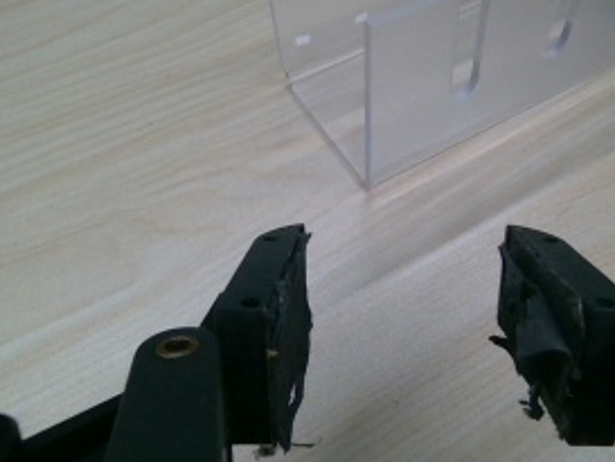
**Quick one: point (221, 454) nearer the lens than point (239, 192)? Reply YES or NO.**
YES

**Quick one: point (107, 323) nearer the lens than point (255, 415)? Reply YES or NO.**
NO

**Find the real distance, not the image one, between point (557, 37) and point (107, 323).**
17.6 cm

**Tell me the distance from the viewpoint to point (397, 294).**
15.6 cm

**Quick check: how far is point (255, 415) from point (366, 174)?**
10.9 cm

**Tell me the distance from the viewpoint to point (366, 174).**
17.1 cm

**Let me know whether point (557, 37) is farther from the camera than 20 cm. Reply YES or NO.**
NO

